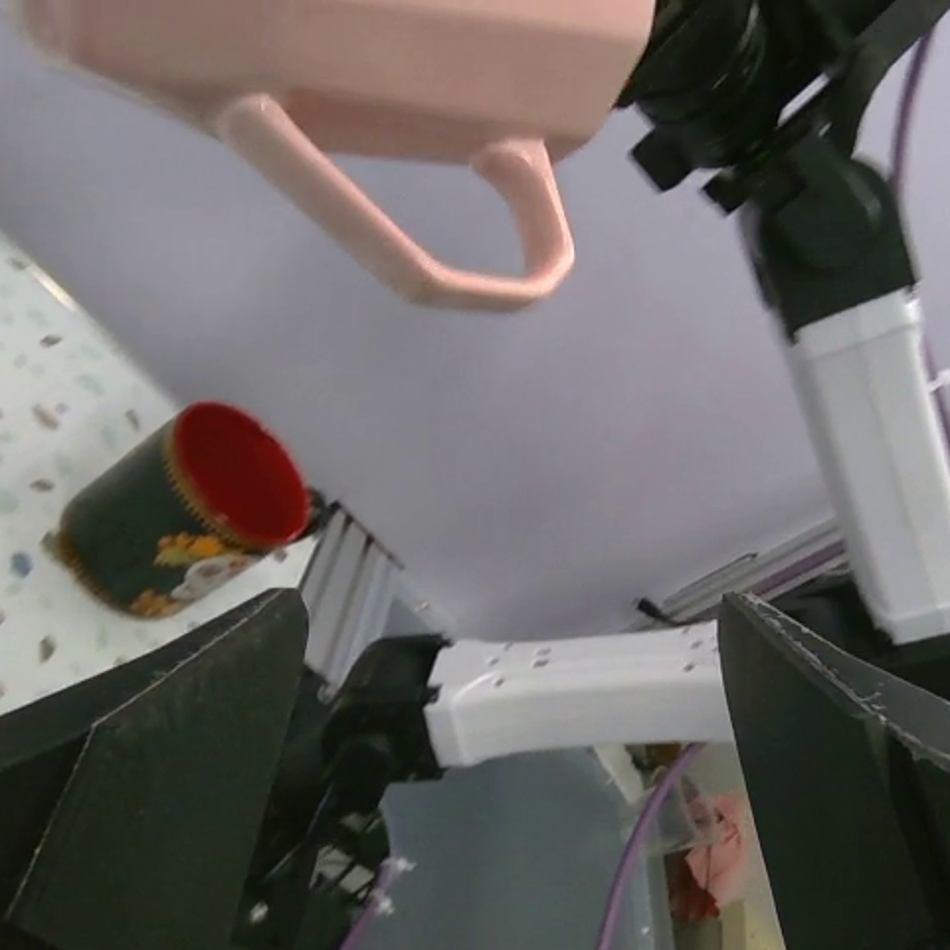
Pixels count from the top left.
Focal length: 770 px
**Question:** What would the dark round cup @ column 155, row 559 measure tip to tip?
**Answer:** 0.146 metres

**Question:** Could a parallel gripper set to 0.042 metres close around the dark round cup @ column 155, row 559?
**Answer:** no

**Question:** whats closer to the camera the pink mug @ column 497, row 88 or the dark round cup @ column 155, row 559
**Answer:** the pink mug

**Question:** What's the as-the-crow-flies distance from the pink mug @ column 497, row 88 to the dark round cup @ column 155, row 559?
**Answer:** 0.394 metres

